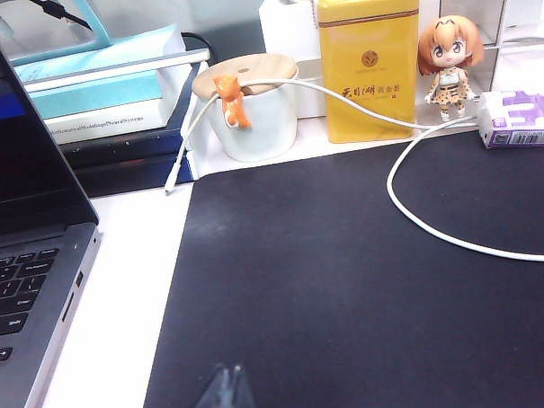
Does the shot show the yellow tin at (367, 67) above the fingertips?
Yes.
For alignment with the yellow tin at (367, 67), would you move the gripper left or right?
Right.
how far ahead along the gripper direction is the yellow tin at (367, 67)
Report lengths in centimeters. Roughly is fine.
Roughly 32 cm.
